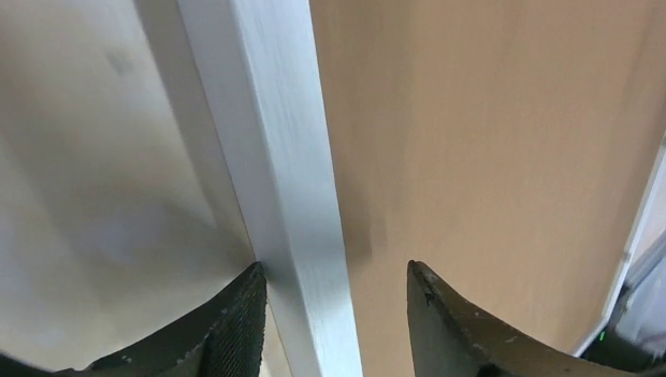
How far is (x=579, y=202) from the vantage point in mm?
318

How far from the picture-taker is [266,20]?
4.06 inches

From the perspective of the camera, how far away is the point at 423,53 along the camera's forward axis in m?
0.162

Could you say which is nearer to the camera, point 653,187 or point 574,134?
point 574,134

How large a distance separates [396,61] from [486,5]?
0.048m

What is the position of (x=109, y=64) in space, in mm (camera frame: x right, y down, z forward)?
(-49, -27, 102)

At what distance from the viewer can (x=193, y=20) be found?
0.107m

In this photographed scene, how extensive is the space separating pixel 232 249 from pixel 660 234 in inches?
25.70

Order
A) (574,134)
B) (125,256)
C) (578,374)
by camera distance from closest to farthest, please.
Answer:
(578,374)
(125,256)
(574,134)

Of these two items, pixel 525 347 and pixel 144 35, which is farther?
pixel 144 35

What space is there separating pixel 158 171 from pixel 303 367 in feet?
0.311

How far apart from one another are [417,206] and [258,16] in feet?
0.376

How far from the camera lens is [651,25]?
280 mm

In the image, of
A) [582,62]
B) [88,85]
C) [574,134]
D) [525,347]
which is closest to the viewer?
[525,347]

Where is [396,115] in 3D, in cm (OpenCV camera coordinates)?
(2.2, -2.5, 16.4)

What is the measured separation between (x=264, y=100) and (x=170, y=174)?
0.111 ft

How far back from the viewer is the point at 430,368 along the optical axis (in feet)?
0.351

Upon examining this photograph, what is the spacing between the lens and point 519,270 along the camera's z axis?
0.968ft

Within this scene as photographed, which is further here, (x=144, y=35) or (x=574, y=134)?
(x=574, y=134)

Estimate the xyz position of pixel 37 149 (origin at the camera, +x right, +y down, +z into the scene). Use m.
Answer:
(-0.063, -0.008, 0.099)

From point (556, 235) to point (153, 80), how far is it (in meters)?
0.291

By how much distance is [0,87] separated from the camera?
9.1 centimetres

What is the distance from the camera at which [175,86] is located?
0.372 feet
